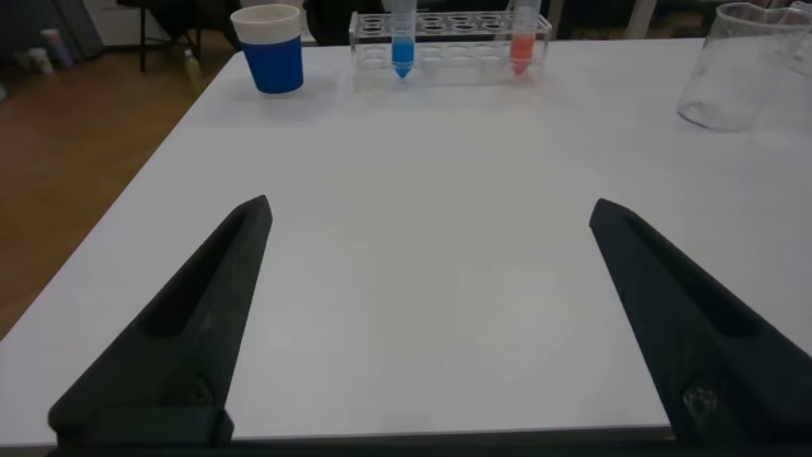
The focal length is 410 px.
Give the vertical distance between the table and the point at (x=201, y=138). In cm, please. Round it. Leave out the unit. 0
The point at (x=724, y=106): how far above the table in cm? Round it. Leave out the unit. 3
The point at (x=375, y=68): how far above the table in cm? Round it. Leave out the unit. 2
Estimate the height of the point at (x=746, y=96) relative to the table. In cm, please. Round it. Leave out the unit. 4
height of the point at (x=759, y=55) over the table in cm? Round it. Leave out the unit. 8
